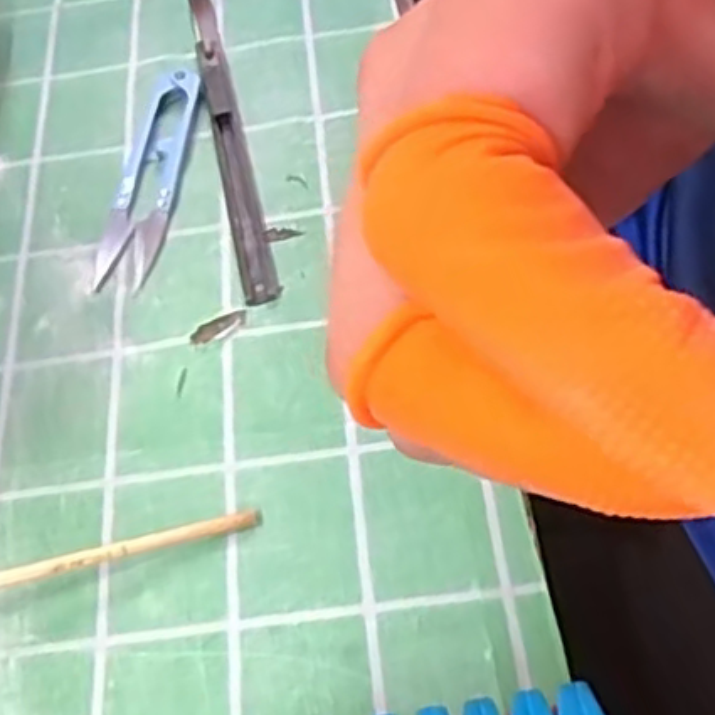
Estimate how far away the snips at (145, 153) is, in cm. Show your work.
Edges: (169, 70), (101, 291)
Real span ≈ 8.9 cm
Span in the image = √((169 − 101)² + (291 − 70)²) = 231 px
Focal length ≈ 950 px
Distance from the camera = focal length × real span / span in the image = 950 × 8.9 / 231 = 36.6 cm
